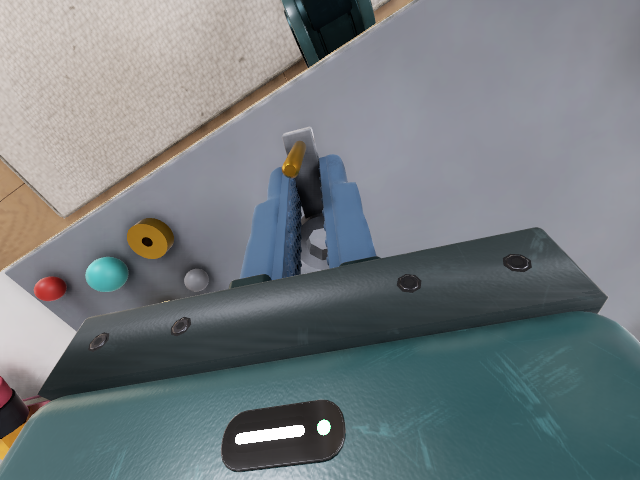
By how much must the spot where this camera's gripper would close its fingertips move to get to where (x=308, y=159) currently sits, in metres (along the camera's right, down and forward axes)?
(0.000, -0.007, -0.009)

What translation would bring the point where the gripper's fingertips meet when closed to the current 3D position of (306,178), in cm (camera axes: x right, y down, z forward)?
(-0.1, 0.1, -0.5)

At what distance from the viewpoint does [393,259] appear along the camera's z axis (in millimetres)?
66

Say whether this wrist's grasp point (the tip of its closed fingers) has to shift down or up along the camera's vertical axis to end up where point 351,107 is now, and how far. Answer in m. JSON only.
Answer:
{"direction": "up", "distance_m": 0.060}

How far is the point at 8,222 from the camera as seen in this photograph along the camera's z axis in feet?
3.268

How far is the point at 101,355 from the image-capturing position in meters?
0.066

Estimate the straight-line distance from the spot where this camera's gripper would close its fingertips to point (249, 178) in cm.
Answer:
9.3

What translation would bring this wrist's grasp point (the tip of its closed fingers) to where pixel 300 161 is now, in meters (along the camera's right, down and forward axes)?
(-0.002, 0.003, -0.042)

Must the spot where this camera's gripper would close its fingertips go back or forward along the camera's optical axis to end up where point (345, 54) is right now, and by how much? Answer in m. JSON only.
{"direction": "forward", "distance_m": 0.040}

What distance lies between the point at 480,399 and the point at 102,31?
1.052m

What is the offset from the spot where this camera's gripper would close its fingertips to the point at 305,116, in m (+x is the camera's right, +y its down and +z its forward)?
(-0.005, -0.055, 0.057)

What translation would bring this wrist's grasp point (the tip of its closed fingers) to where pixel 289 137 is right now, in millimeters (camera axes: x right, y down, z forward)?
(-9, -16, -14)

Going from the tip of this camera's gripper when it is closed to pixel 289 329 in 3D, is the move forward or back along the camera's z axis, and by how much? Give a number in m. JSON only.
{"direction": "back", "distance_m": 0.091}

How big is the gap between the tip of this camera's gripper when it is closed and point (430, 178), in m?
0.118

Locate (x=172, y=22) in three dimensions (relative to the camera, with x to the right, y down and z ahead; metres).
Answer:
(-0.363, -0.536, 0.732)

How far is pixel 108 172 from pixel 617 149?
111.3 cm

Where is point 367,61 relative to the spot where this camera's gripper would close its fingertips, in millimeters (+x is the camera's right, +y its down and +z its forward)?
(36, -84, 41)

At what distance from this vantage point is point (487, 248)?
0.062m

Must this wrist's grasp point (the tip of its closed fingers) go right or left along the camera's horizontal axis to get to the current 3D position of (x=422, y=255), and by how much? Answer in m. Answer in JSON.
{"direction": "right", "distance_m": 0.027}

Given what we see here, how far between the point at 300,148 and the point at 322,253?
6.5 cm
